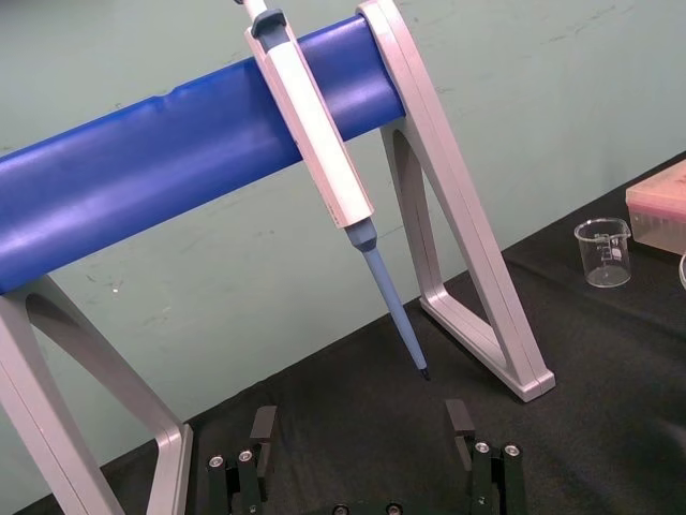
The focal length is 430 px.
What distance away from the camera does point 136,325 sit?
664mm

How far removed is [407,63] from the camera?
25.4cm

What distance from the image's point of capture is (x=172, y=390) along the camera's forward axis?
2.309 ft

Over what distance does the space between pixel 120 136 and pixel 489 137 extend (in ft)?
2.146

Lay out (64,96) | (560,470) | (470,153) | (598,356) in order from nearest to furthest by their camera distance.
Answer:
(560,470)
(598,356)
(64,96)
(470,153)

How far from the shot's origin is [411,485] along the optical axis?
0.260 m

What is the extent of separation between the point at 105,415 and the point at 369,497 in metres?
0.595

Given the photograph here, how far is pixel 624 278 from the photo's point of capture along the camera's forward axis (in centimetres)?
32.7

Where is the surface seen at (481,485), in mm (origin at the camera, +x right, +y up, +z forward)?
(40, -68, 125)

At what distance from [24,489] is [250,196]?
61.5 cm

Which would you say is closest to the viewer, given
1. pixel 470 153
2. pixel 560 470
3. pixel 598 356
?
pixel 560 470

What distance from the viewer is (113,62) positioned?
0.572 meters

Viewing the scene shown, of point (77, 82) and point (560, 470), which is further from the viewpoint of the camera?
point (77, 82)

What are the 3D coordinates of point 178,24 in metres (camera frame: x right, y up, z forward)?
(-0.232, 0.323, 0.582)

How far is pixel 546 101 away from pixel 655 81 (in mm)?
258

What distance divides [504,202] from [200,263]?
21.56 inches

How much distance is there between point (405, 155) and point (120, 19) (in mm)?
489

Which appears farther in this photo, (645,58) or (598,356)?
(645,58)

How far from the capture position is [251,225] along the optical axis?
66.9cm

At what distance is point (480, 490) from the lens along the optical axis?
0.123m

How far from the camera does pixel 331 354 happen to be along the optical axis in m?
0.419

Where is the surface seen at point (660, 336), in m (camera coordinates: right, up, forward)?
(0.205, -0.051, 0.275)

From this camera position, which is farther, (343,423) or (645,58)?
(645,58)
